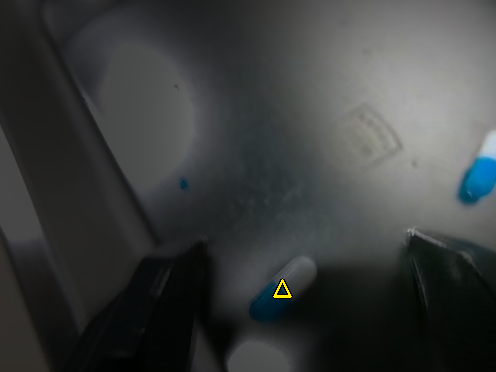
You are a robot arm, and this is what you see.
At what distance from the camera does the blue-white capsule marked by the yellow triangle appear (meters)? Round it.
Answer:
The range from the camera to the blue-white capsule marked by the yellow triangle is 0.10 meters.
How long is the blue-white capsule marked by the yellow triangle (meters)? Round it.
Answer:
The object referred to as the blue-white capsule marked by the yellow triangle is roughly 0.02 meters long.
